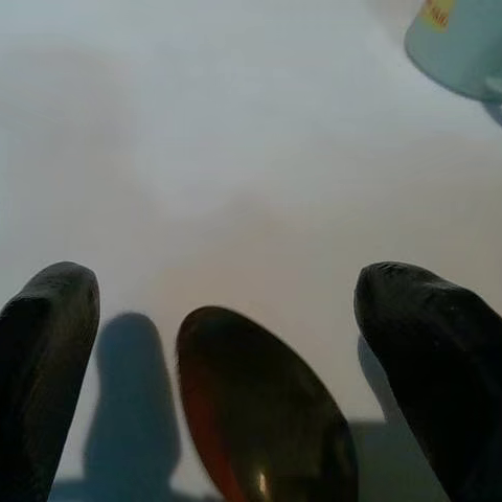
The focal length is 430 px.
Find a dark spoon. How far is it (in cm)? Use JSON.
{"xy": [266, 413], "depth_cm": 10.3}
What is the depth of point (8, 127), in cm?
16.7
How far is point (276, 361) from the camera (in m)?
0.113
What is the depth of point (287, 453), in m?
0.098
